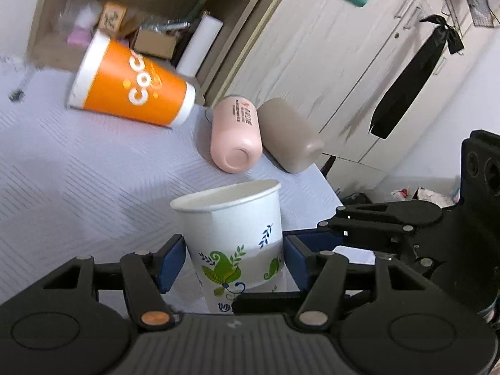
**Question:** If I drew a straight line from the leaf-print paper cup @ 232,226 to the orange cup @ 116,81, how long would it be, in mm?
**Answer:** 203

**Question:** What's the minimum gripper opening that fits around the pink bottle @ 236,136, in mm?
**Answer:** 55

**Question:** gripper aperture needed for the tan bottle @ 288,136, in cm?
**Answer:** 7.2

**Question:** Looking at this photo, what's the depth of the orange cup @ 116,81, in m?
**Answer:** 0.238

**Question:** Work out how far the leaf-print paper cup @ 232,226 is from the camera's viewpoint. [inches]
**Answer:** 4.6

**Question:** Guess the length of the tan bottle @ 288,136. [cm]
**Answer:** 11.4

